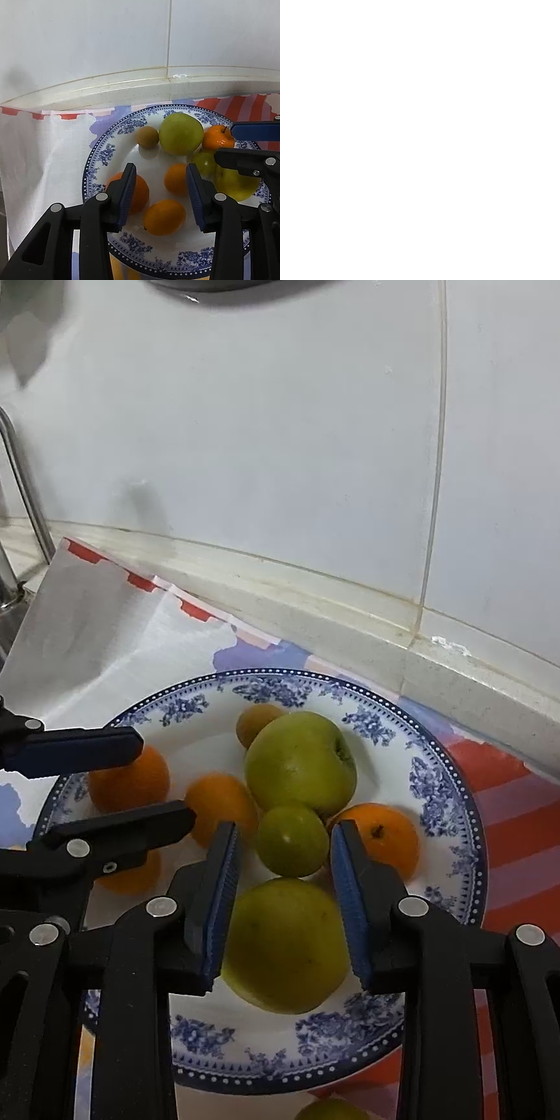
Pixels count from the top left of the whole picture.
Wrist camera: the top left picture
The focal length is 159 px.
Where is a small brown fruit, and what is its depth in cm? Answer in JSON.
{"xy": [147, 137], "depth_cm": 18.0}
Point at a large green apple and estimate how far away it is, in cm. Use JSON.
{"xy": [180, 133], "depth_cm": 15.8}
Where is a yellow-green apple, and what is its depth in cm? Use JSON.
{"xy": [236, 184], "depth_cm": 12.3}
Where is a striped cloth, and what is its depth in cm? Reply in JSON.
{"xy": [34, 148], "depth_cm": 15.7}
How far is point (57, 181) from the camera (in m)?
0.16
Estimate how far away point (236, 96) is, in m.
0.26
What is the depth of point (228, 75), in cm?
24.6
